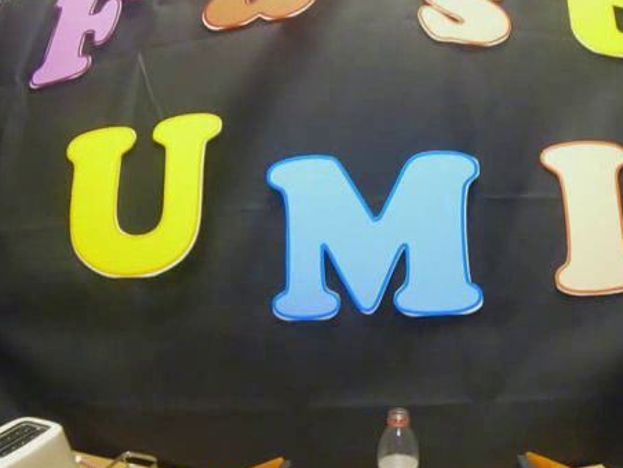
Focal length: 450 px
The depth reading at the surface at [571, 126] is 69.2 centimetres.
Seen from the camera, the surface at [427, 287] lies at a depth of 70.3 centimetres.
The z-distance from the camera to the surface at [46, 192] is 80.1 centimetres.
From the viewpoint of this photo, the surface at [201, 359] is 74.9 centimetres away.
